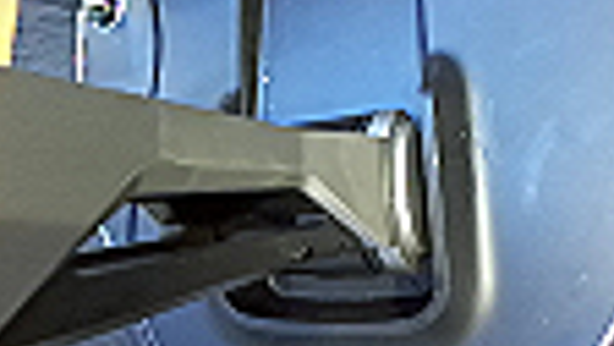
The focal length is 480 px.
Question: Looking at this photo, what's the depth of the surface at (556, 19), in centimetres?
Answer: 38.1 cm

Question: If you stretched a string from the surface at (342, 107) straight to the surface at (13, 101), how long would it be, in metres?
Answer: 0.374 m

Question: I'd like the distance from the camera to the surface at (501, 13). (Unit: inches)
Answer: 15.8 in

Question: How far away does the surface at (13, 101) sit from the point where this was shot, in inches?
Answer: 4.9 in

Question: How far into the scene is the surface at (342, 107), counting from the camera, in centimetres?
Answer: 47.9 cm

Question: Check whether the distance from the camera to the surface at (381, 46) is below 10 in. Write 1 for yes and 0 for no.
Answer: 0

